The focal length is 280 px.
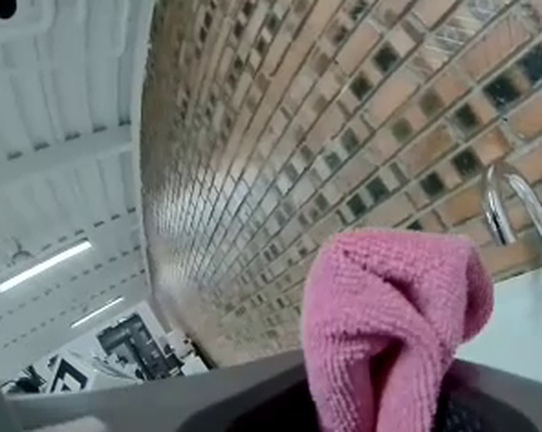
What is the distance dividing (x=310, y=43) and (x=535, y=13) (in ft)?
1.479

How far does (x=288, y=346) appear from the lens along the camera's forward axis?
1323mm

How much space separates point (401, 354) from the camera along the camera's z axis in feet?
0.200

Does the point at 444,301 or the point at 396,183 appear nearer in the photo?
the point at 444,301

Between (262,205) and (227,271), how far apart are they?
687 mm

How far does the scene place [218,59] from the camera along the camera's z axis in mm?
883

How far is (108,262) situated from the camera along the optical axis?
4.659 metres

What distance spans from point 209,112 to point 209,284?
125.1cm

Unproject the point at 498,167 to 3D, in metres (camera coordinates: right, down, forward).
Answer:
(0.261, -0.060, 0.247)

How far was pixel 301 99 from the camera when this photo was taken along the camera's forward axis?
25.41 inches

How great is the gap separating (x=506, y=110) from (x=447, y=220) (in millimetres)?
230

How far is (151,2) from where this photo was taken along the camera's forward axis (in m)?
1.244

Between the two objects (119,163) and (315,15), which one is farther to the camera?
(119,163)

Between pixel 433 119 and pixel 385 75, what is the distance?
126mm

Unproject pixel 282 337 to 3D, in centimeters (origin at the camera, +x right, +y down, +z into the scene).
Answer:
(3.6, 59.2, 131.5)

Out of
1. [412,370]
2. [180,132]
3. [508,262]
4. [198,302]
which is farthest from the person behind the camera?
[198,302]

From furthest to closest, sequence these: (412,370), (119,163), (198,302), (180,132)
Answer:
(119,163)
(198,302)
(180,132)
(412,370)

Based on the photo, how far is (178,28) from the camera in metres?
1.062

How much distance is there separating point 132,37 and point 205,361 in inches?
143.54

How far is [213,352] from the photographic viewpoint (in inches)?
128.67

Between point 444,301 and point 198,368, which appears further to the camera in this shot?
point 198,368

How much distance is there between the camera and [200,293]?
2.321 m

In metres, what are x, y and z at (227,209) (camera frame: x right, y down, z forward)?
(-0.181, -0.027, 1.206)
